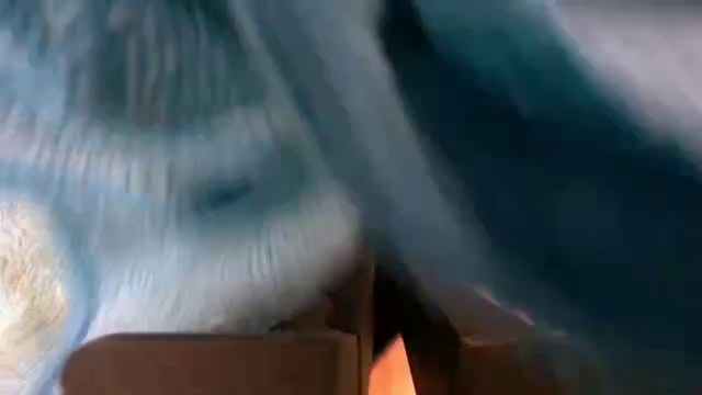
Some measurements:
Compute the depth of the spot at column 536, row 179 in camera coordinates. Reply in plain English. 0.137 m, roughly.
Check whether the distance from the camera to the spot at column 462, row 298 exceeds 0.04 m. Yep.
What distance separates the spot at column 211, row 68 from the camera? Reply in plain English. Maybe 0.129 m.
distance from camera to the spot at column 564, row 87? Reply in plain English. Around 0.142 m.
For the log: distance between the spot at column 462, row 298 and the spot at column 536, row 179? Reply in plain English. I get 0.088 m.
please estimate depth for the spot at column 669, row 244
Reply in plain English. Somewhere near 0.130 m.
